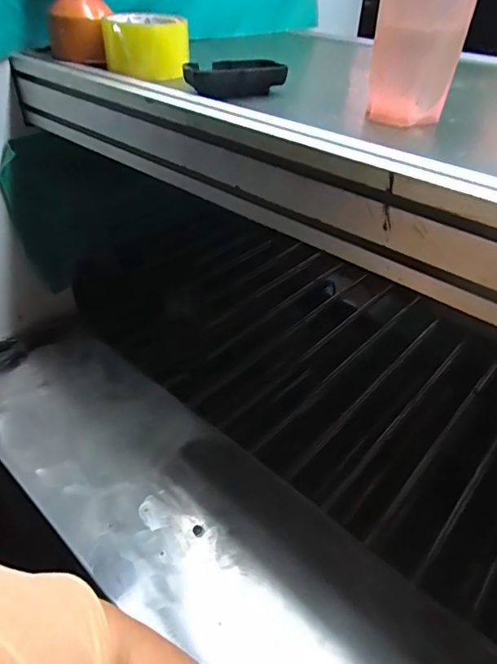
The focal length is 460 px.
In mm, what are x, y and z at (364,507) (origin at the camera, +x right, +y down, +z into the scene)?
(195, 295, 773)

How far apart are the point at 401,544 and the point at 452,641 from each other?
291 millimetres

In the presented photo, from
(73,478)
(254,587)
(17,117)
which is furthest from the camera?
(17,117)

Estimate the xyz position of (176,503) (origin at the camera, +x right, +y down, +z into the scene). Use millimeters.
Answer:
(-86, 205, 550)

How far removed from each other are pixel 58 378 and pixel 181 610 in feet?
1.285

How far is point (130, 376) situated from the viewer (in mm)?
715

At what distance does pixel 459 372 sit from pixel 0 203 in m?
0.824

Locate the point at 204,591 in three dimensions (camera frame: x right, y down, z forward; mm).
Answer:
(-45, 268, 476)

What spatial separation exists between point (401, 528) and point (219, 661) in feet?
1.379

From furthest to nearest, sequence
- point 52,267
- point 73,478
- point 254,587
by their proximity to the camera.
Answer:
point 52,267
point 73,478
point 254,587

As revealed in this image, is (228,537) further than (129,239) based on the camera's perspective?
No

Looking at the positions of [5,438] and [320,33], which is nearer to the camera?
[5,438]

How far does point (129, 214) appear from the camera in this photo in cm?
62.4

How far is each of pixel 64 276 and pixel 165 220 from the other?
19.6cm

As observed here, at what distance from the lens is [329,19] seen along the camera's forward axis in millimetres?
916

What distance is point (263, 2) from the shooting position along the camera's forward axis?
832mm

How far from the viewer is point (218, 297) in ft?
2.768

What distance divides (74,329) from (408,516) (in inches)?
25.31

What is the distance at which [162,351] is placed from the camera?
0.890m

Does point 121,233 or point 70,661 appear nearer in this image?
point 70,661

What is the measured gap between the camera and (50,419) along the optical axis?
0.645 m

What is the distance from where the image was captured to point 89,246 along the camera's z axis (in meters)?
0.673

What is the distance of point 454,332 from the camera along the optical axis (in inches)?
34.91
